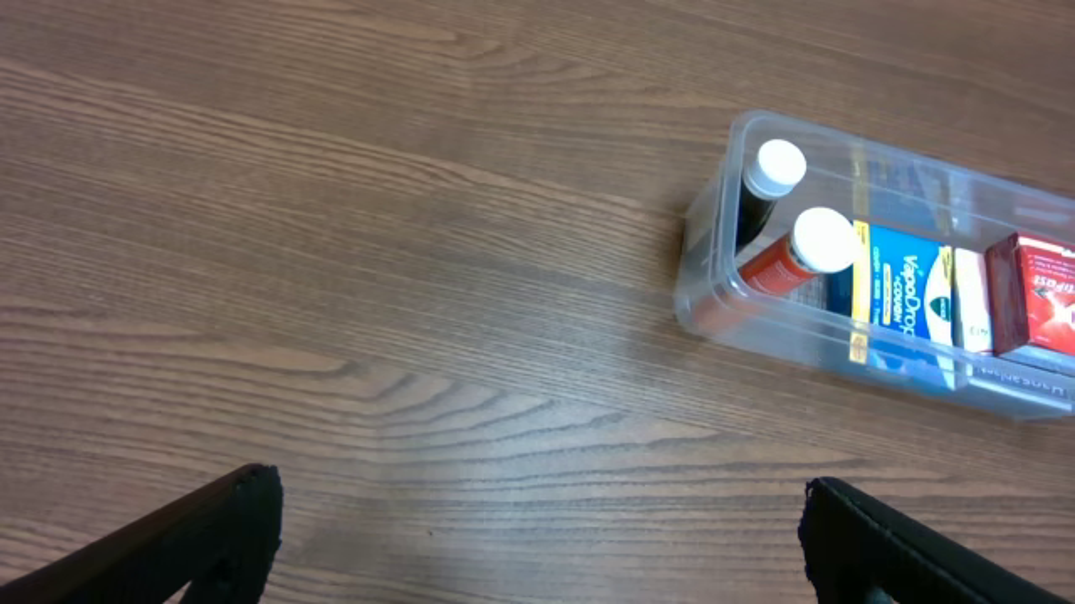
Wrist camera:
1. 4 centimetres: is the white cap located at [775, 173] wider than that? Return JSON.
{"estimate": false}
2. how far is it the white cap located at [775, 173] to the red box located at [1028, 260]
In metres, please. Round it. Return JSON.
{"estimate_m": 0.22}
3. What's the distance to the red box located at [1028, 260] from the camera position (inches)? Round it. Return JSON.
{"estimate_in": 15}
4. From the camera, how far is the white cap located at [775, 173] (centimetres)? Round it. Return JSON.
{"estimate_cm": 31}
